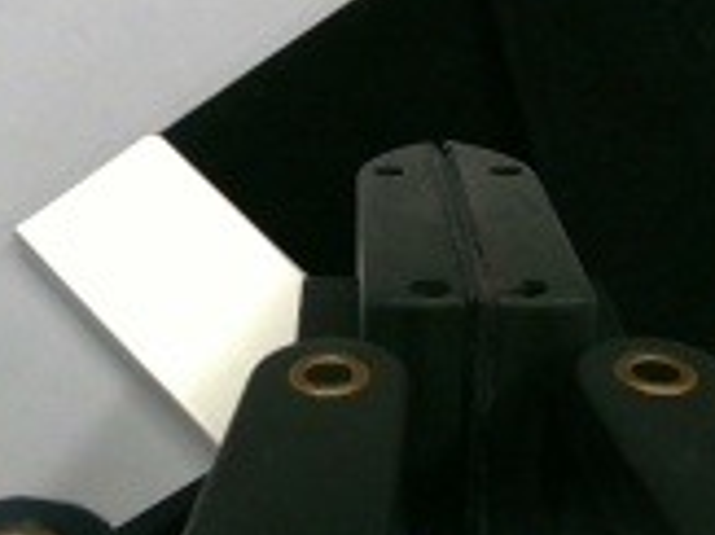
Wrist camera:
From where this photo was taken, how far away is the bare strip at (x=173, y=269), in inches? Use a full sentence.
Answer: The bare strip at (x=173, y=269) lies at roughly 6 in from the camera.
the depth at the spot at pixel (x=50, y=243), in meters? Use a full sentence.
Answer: The camera is separated from the spot at pixel (x=50, y=243) by 0.16 m.
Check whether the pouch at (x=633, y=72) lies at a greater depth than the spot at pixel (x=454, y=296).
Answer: yes
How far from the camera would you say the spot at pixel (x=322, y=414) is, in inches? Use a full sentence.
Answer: In this image, the depth of the spot at pixel (x=322, y=414) is roughly 3 in.
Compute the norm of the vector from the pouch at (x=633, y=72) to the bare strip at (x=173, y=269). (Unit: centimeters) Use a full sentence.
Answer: Measured in 3D, the distance from the pouch at (x=633, y=72) to the bare strip at (x=173, y=269) is 10 cm.
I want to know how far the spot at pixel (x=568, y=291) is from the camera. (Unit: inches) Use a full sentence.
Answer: The distance from the camera to the spot at pixel (x=568, y=291) is 3 in.
